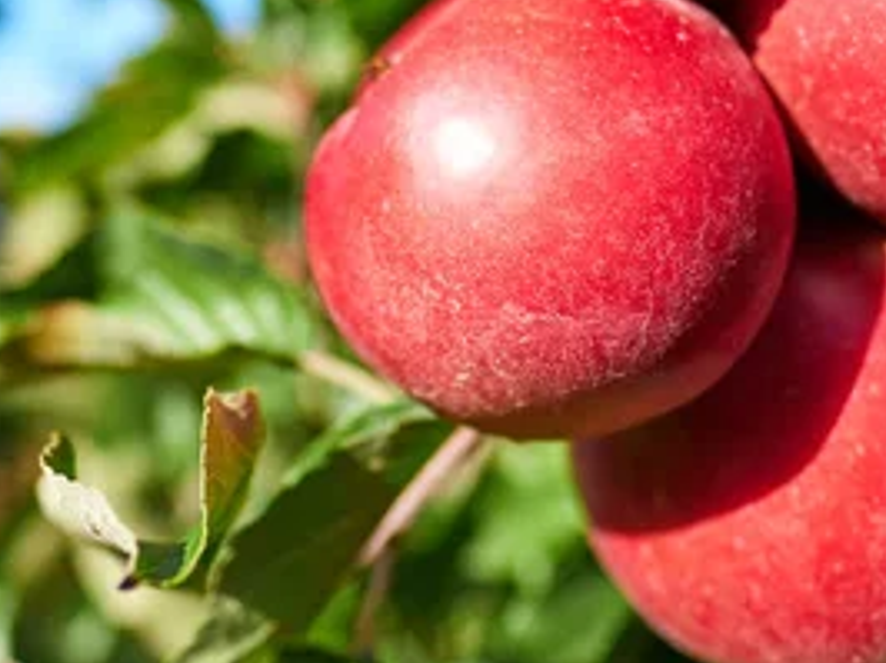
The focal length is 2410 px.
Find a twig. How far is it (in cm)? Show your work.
Position in the image: (404, 521)
Edge pixels: (354, 644), (461, 428)
Size in the image = sqrt((461 - 354)^2 + (644 - 428)^2) = 241 px
True size: about 4.1 cm
Distance from the camera = focal length * true size / size in the image = 2410 * 4.1 / 241 = 41.0 cm
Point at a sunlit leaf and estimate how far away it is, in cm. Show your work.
Position in the image: (214, 498)
Edge pixels: (71, 534), (264, 441)
Size in the image = sqrt((264 - 71)^2 + (534 - 441)^2) = 214 px
True size: about 3.1 cm
Distance from the camera = focal length * true size / size in the image = 2410 * 3.1 / 214 = 34.9 cm
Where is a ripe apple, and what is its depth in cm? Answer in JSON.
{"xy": [864, 478], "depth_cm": 36.8}
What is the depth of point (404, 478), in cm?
40.0
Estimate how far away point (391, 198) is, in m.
0.355
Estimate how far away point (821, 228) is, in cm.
39.2
